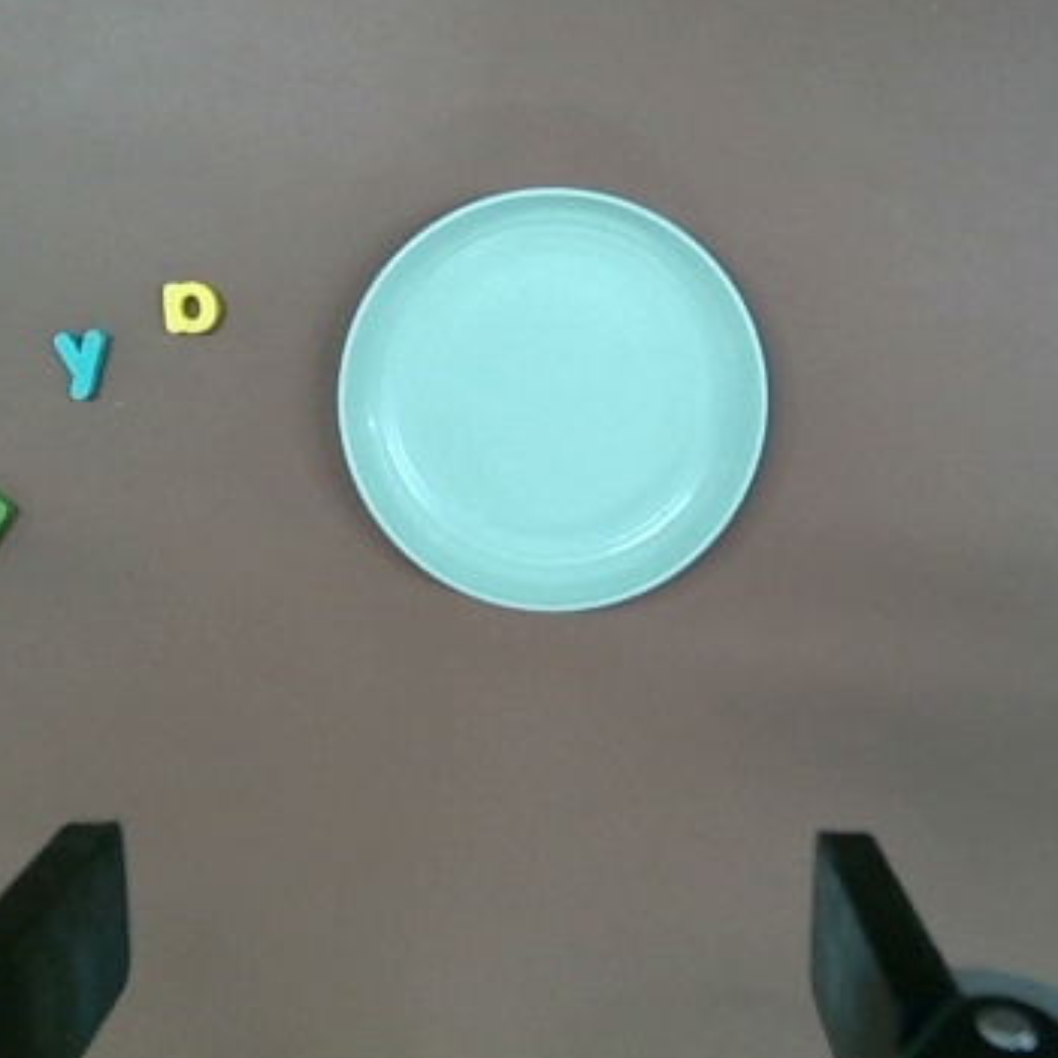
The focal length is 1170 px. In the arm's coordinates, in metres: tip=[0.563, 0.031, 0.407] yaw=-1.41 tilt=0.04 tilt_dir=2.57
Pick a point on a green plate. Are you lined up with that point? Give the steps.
Green plate: pixel (551, 397)
Going straight down, the gripper lands at: (548, 433)
Error right in the picture ≈ 0.001 m
Error up in the picture ≈ 0.017 m
Picture right, in the arm's axes = (cos(yaw), sin(yaw)) = (cos(-1.41), sin(-1.41)) = (0.160, -0.987)
Picture up, in the arm's axes = (-sin(yaw), cos(yaw)) = (0.987, 0.160)
Move = error right * picture right + error up * picture up = 0.001 * (0.160, -0.987) + 0.017 * (0.987, 0.160) = (0.017, 0.002) m
Target = tip + move = (0.563, 0.031) + (0.017, 0.002) = (0.580, 0.033) m
Distance to move = sqrt(0.017^2 + 0.002^2) = 0.017 m
Lined up (within 0.02 m)? 0.017 < 0.02, so yes
